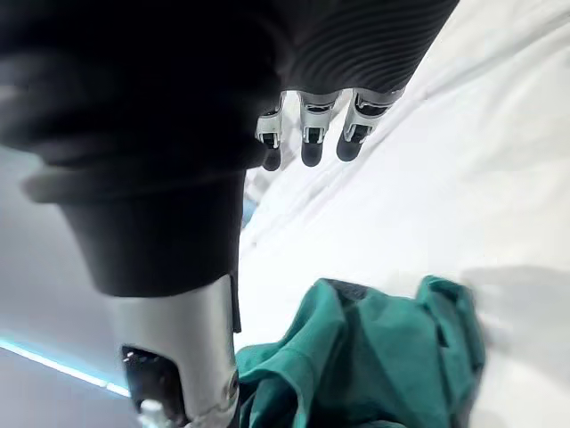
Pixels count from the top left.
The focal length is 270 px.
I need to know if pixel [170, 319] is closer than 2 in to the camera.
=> no
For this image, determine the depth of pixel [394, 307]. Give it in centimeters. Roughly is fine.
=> about 21 cm
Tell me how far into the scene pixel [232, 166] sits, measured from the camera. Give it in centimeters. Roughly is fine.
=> about 6 cm
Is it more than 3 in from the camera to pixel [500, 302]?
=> yes
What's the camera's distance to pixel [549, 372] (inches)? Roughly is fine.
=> about 5 in
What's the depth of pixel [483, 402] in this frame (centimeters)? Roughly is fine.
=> about 15 cm
